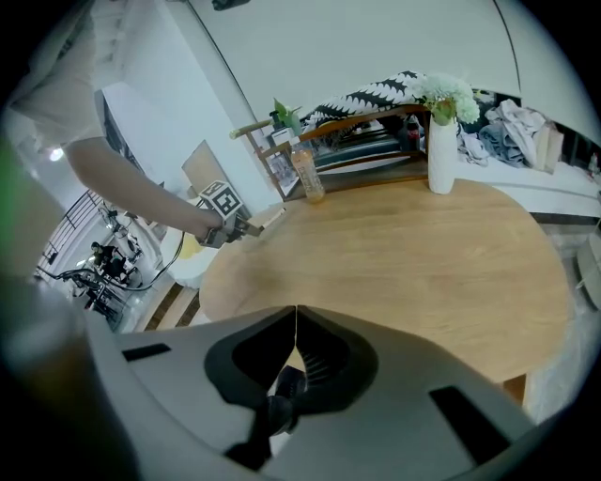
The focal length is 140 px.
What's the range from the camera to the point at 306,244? Approximately 0.355 metres
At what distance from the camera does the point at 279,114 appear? Approximately 0.433 metres
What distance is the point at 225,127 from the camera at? Approximately 0.741 metres
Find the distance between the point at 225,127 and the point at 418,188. Approximately 1.090 metres
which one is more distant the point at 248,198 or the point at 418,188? The point at 248,198
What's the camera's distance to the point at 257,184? Approximately 1.020 metres
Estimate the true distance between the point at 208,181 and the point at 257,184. Approximately 0.589 metres
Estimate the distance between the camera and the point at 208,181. Approximately 1.188 metres
